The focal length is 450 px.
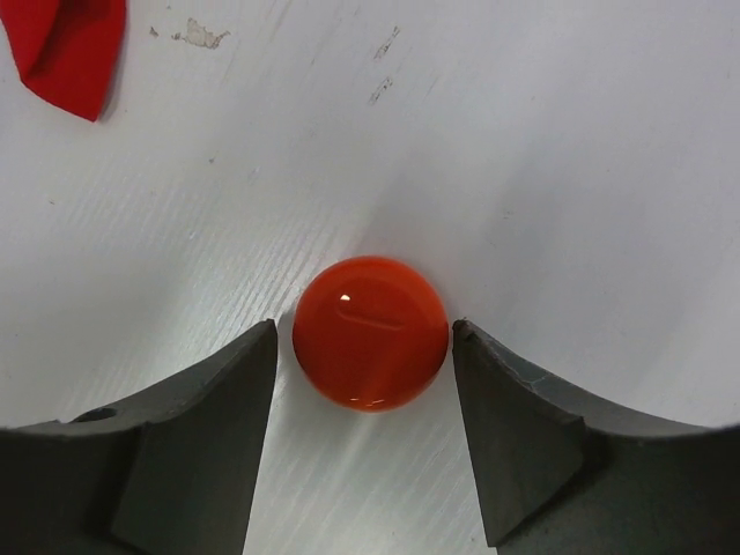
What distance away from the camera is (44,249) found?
0.537ft

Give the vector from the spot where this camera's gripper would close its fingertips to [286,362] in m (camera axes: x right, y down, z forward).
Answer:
(-0.027, 0.012, 0.008)

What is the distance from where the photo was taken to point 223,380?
0.311 ft

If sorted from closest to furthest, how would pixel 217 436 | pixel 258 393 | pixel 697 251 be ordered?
pixel 217 436
pixel 258 393
pixel 697 251

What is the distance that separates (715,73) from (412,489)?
16.8cm

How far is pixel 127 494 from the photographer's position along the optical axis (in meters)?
0.058

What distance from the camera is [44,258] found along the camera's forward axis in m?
0.164

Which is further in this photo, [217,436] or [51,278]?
[51,278]

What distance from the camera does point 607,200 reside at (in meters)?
0.147

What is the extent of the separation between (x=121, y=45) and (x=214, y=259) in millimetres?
83

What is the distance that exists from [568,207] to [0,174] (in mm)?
202

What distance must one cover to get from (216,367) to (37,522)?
5.5cm

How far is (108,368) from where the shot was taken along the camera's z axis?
6.41 inches

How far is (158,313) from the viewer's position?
0.161 m

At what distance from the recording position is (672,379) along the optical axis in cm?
14.6

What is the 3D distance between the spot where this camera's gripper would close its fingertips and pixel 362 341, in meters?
0.012

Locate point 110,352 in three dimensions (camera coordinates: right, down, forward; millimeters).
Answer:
(-94, 27, 163)

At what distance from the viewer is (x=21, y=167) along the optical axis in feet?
0.537

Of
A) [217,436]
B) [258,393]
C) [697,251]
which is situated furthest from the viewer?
[697,251]

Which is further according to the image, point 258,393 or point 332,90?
point 332,90

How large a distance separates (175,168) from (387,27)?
8.8cm

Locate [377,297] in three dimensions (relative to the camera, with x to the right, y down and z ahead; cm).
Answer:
(0.2, 0.6, 13.7)

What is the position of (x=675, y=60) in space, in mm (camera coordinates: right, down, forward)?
(98, -70, 144)

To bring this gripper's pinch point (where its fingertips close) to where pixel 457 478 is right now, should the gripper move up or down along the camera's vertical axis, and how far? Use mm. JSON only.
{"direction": "down", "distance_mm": 51}

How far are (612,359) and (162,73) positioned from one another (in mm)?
183

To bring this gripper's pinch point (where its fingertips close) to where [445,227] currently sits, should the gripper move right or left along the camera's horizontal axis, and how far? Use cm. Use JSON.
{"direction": "right", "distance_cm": 2.7}

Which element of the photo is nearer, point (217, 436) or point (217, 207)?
point (217, 436)
